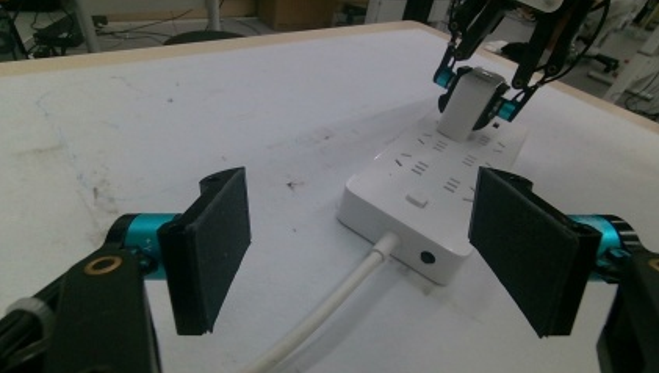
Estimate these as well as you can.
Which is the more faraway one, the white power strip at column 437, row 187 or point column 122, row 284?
The white power strip at column 437, row 187 is farther.
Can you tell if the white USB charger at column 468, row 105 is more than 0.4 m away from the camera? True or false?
false
